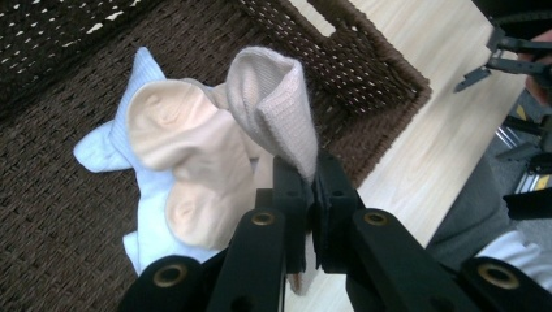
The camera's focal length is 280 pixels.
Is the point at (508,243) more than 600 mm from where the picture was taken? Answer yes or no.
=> No
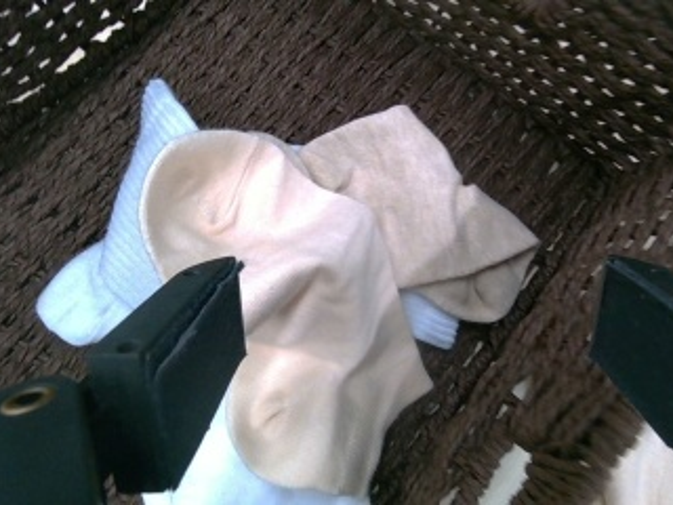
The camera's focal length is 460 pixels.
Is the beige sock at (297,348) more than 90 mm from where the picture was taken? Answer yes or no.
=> Yes
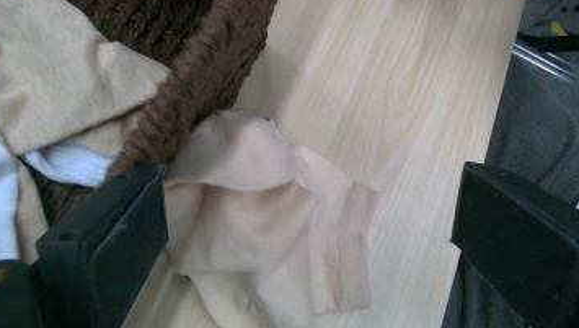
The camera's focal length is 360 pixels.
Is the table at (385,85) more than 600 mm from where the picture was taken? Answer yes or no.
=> No
